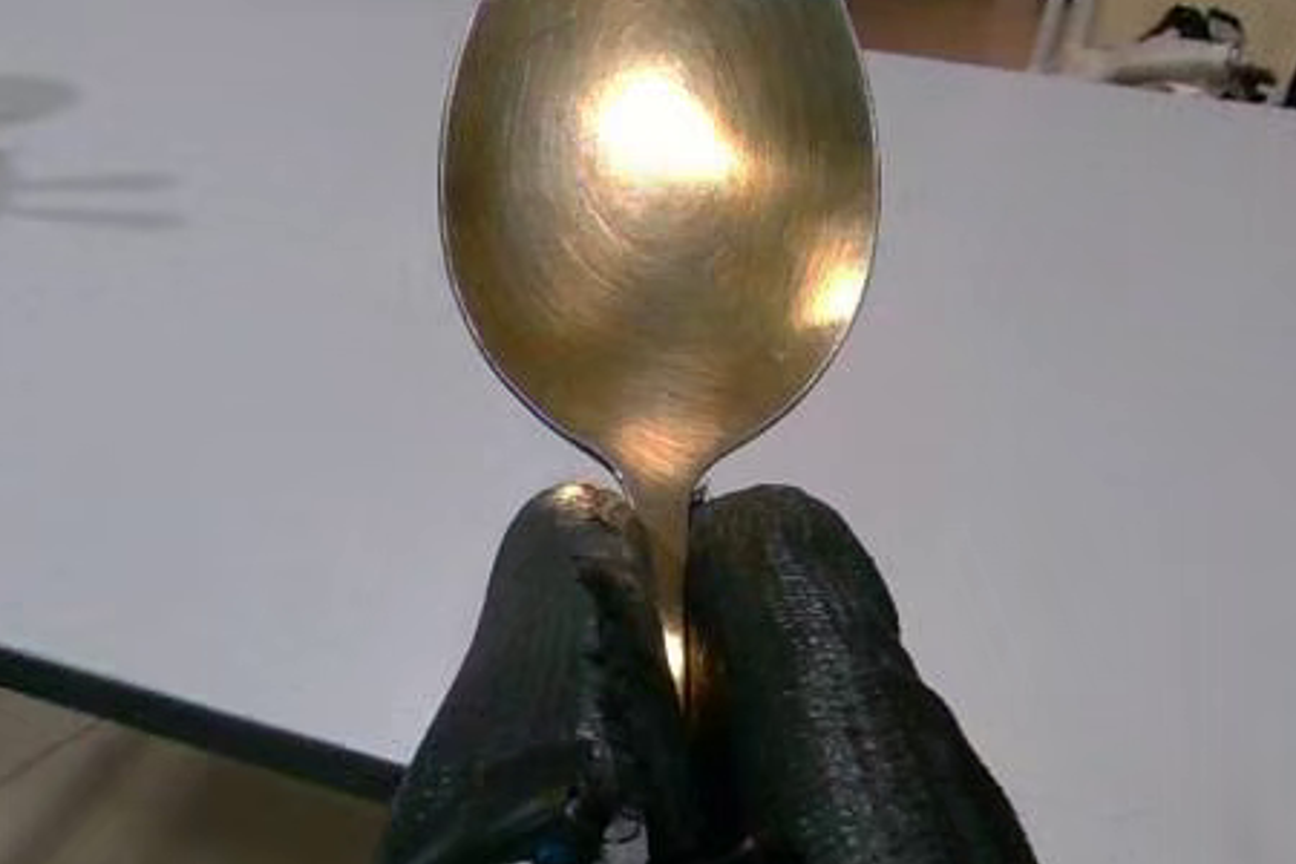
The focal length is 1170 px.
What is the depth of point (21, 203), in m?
0.49
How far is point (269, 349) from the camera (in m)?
0.40
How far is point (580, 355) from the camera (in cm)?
11.1
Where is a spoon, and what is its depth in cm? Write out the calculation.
Pixel: (655, 131)
Edges: (445, 140), (847, 322)
Apparent span = √((847 − 445)² + (322 − 140)²) = 441 px
Physical span ≈ 4.3 cm
Distance from the camera = focal length × physical span / apparent span = 1170 × 4.3 / 441 = 11.4 cm
